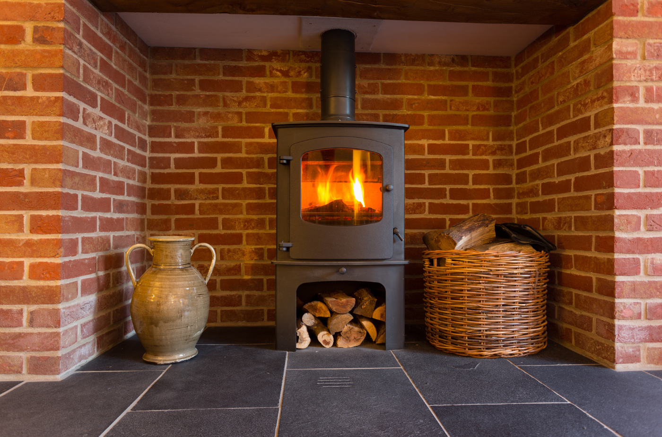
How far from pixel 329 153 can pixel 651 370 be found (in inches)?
63.3

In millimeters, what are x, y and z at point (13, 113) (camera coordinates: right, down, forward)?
(-1219, -401, 1446)

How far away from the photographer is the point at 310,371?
4.95ft

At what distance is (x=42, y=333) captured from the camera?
1424 millimetres

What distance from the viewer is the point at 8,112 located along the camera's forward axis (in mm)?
1445

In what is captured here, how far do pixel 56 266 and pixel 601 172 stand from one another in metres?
2.21

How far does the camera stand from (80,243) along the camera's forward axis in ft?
5.10

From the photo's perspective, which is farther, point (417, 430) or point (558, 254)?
point (558, 254)

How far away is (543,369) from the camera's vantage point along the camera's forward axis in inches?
59.8

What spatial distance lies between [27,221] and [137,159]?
29.0 inches

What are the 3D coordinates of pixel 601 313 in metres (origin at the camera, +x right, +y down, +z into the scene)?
(1.13, 0.40, 1.58)

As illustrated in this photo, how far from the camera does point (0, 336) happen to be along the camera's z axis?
4.69 feet

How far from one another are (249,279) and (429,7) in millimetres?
1671

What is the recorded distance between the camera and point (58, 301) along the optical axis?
143 centimetres

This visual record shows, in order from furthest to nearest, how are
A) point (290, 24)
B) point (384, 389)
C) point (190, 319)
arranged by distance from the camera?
point (290, 24) → point (190, 319) → point (384, 389)

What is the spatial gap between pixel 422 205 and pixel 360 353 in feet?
3.22

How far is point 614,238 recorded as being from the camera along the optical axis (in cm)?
151

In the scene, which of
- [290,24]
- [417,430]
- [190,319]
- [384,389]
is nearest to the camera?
[417,430]

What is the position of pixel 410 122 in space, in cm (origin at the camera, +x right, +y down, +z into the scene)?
(48, -58, 228)

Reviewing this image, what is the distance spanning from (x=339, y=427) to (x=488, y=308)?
0.89 metres

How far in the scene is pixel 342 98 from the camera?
1.96 metres

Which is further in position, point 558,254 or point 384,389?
point 558,254

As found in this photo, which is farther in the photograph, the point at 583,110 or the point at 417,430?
the point at 583,110
